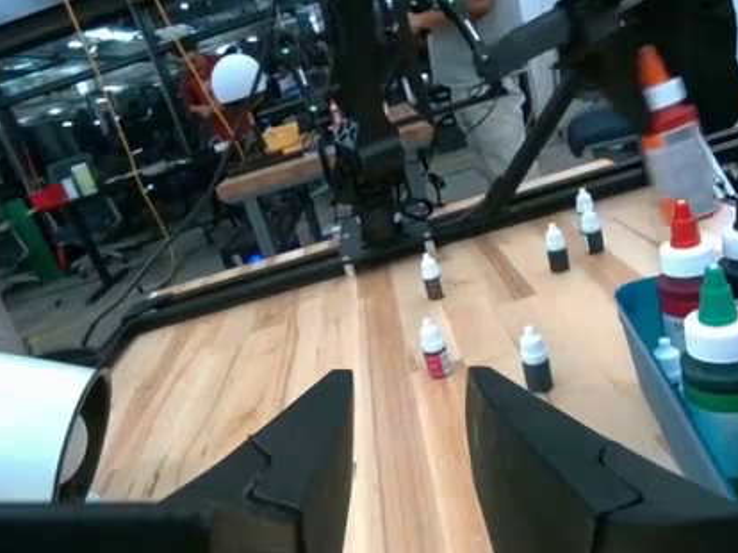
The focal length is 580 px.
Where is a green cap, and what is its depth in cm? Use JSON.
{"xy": [719, 305], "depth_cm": 24.4}
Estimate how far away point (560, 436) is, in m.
0.076
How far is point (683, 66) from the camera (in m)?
0.381
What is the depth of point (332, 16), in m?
0.615
